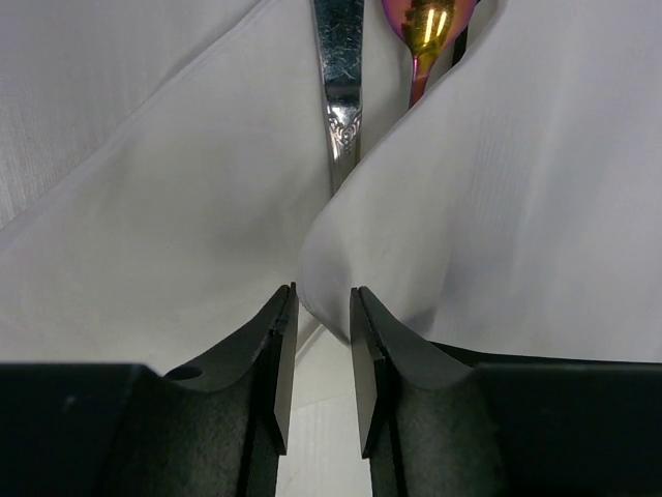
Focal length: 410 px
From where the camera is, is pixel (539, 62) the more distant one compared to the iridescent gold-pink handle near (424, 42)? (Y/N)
Y
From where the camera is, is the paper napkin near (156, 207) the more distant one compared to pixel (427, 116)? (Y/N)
N
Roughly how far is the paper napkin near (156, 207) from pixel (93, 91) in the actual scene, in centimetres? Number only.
3.8
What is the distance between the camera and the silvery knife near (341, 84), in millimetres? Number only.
141
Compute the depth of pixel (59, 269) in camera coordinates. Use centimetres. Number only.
12.9
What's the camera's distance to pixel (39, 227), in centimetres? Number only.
12.3
